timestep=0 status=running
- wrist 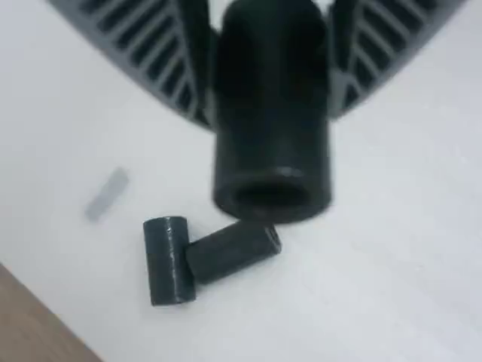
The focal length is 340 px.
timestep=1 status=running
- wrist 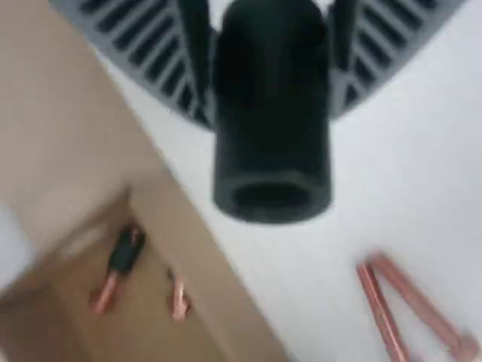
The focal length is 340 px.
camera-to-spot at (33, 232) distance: 33.0 centimetres.
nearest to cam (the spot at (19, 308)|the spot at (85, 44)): The spot at (19, 308).
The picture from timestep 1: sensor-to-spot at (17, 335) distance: 30.2 centimetres.
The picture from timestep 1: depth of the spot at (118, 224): 35.9 centimetres.
